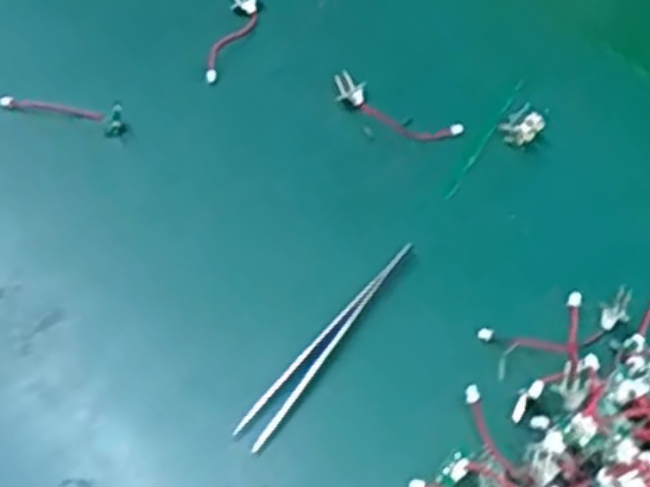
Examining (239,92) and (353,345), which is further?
(239,92)

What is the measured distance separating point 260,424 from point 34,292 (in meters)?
0.117

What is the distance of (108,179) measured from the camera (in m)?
0.416

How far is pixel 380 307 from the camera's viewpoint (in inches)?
14.21

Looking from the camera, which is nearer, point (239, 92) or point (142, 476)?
point (142, 476)

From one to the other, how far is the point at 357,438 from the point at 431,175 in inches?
5.13

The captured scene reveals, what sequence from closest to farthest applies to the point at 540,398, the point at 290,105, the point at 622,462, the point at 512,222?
the point at 622,462, the point at 540,398, the point at 512,222, the point at 290,105

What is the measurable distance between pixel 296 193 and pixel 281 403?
10.5 centimetres

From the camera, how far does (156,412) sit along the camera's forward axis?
13.65 inches

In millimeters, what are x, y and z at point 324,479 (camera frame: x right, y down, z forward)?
(0, 84, 323)

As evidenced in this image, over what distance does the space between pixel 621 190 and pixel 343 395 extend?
0.156 m

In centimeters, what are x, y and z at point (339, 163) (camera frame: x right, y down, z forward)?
(0.7, -3.5, 41.3)

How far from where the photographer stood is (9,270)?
15.20 inches

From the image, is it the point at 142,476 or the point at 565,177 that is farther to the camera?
the point at 565,177

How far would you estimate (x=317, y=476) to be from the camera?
12.73 inches

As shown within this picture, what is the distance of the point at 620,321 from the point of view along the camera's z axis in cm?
35.0

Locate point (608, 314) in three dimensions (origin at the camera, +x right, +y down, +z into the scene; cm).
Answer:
(11.1, 2.8, 35.6)

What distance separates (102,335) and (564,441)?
0.186 metres

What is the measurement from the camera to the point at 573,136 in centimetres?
41.5

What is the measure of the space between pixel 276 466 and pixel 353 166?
0.146 m

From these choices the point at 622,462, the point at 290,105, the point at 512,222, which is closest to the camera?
the point at 622,462

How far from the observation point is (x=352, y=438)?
1.082 feet

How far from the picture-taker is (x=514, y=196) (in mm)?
398
